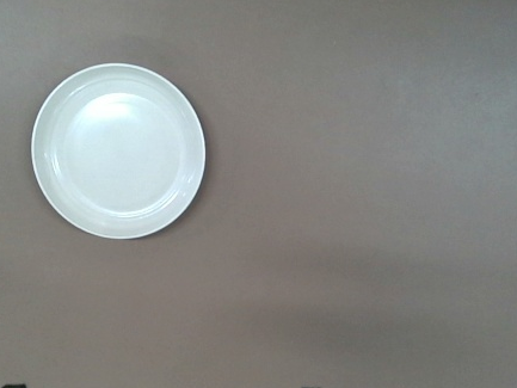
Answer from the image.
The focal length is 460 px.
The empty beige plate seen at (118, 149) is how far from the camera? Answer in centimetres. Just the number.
54.6
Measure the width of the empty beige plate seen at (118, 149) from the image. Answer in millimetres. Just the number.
200
